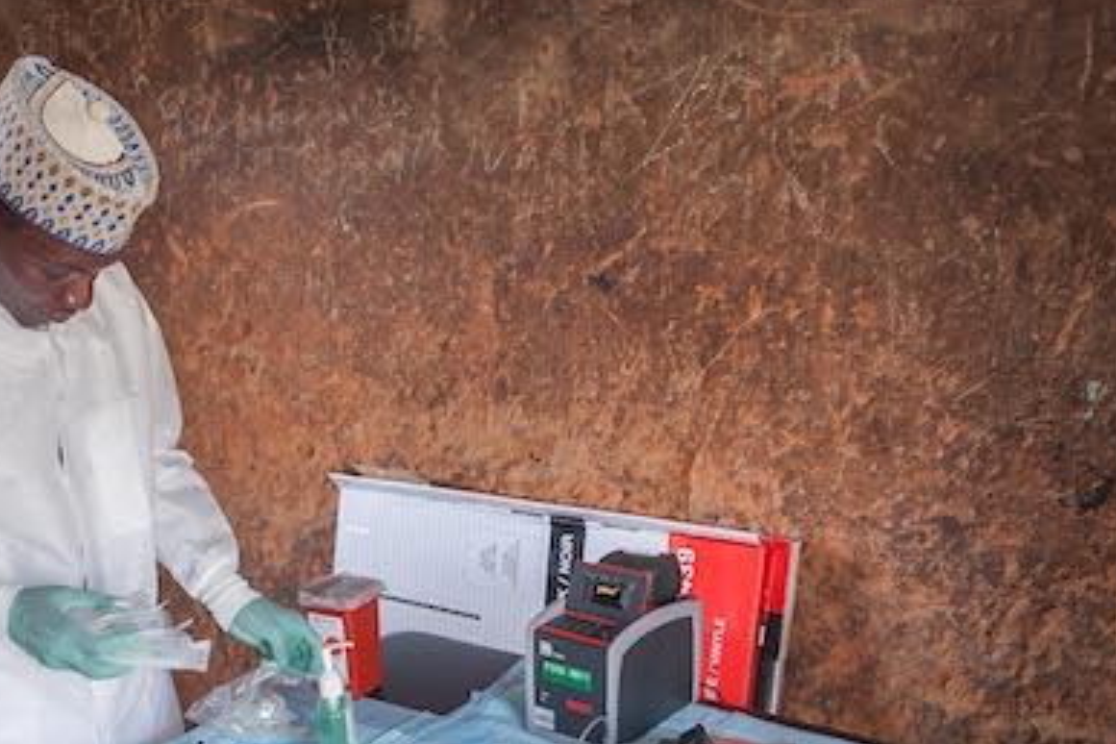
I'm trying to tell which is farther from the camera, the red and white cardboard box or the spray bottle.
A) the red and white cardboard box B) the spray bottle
A
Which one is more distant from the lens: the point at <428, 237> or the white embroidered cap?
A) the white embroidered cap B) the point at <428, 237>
B
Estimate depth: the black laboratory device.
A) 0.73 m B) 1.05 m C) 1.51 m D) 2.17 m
C
